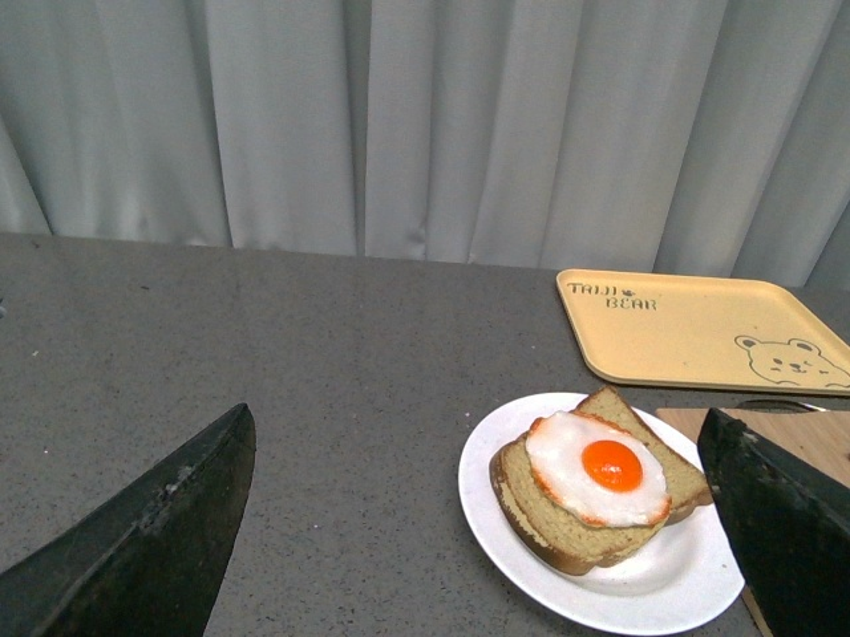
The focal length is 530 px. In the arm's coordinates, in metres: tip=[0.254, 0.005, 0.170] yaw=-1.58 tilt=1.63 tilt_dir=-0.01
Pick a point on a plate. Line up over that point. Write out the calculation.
Plate: pixel (683, 577)
Spot straight below the gripper: below the picture
Error right in the picture: about 0.166 m
Error up in the picture: about 0.150 m
Picture right, in the arm's axes = (cos(yaw), sin(yaw)) = (cos(-1.58), sin(-1.58)) = (-0.009, -1.000)
Picture up, in the arm's axes = (-sin(yaw), cos(yaw)) = (1.000, -0.009)
Move = error right * picture right + error up * picture up = 0.166 * (-0.009, -1.000) + 0.150 * (1.000, -0.009) = (0.149, -0.167) m
Goal = tip + move = (0.254, 0.005) + (0.149, -0.167) = (0.403, -0.162) m
Length of the move = sqrt(0.149^2 + (-0.167)^2) = 0.224 m
Already lined up (within 0.02 m)? 0.224 >= 0.02, so no
